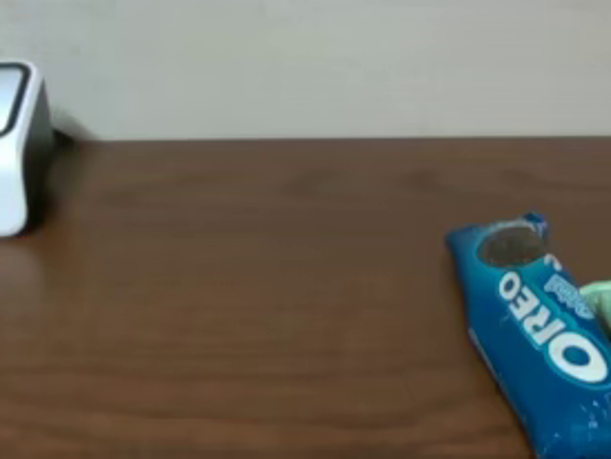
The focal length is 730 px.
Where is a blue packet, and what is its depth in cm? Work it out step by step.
Position in the image: (542, 346)
Edges: (495, 377), (596, 321)
Apparent size = √((596 - 495)² + (377 - 321)²) = 115 px
Physical size ≈ 5.3 cm
Depth = focal length · physical size / apparent size = 730 · 5.3 / 115 = 33.6 cm
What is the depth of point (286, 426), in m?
0.333
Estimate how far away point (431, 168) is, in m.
0.563
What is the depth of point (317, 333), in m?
0.391
